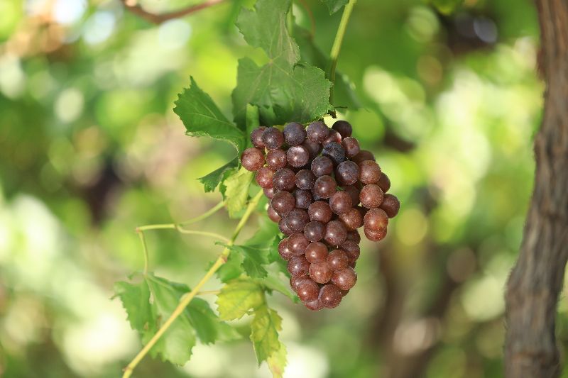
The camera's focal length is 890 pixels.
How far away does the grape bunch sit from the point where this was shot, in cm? 65.3 centimeters
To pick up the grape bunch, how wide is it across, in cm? 9.2 centimeters
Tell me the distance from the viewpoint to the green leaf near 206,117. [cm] 70.7 centimeters
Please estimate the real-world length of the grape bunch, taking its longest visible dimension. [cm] 13.7 centimeters
